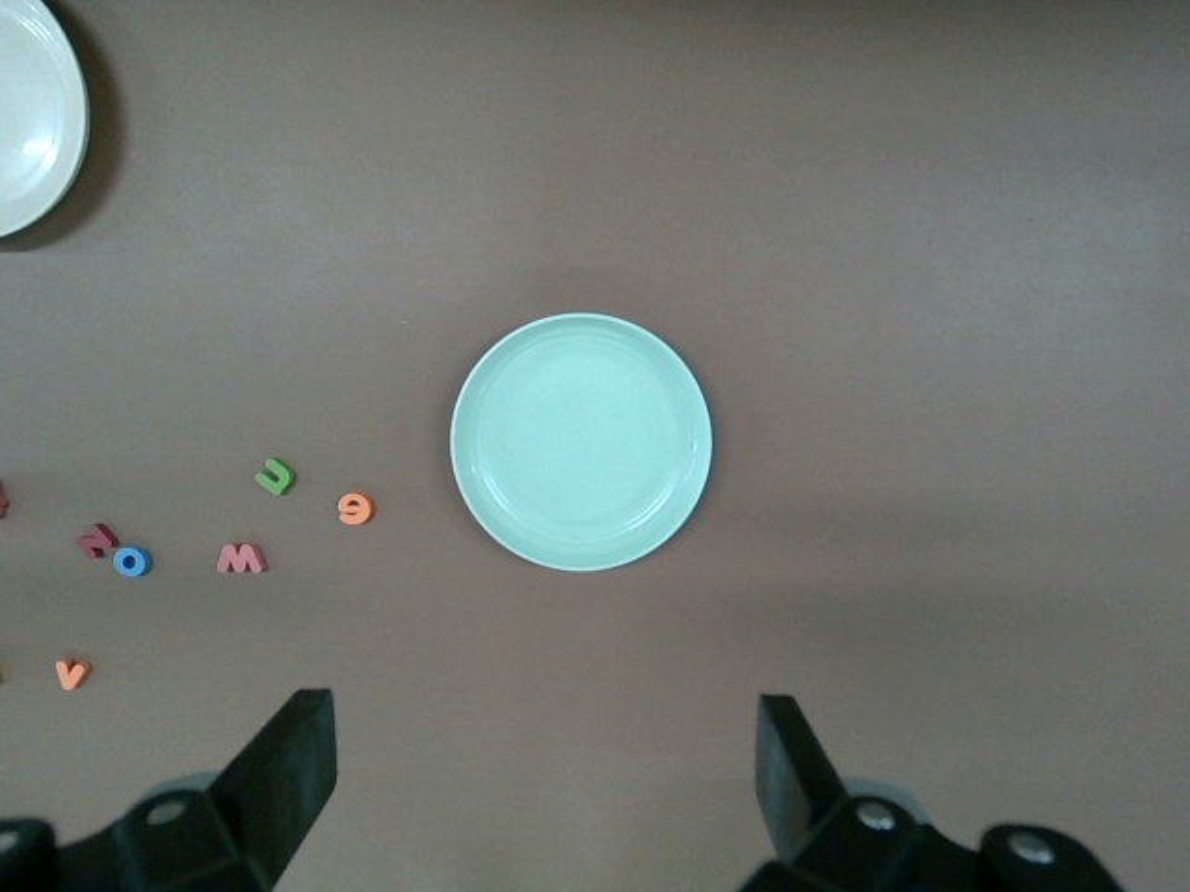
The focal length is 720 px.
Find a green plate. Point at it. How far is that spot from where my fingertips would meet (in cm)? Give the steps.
Where the fingertips would meet: pixel (552, 710), depth ≈ 16.4 cm
Green plate: pixel (581, 441), depth ≈ 56.8 cm
Forward = object depth − fingertip depth = 56.8 − 16.4 = 40.4 cm
Right of the fingertips ≈ -0.4 cm
Down from the fingertips ≈ -6.6 cm
Straight-line distance = √(forward² + right² + down²) = √(40.4² + (-0.4)² + (-6.6)²) = 40.9 cm
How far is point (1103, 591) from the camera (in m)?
0.595
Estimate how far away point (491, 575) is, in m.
0.591
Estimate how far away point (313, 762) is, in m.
0.137
